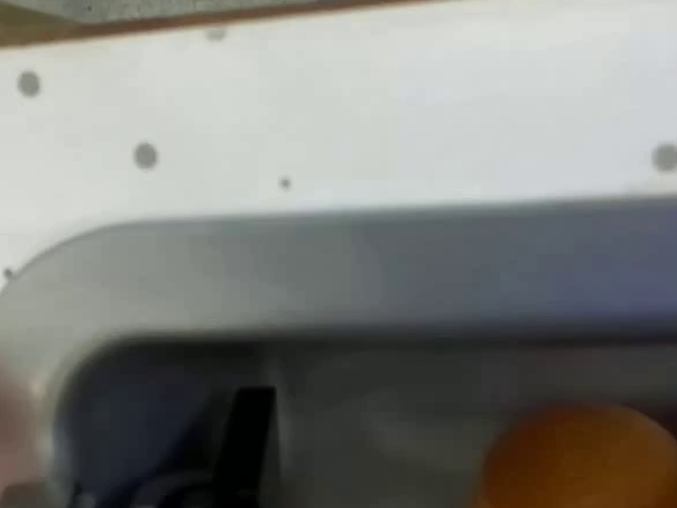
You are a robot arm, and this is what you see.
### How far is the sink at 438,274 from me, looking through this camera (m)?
Close to 0.101 m.

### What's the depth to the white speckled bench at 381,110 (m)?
Approximately 0.104 m.

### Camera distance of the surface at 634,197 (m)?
0.096 m, roughly.

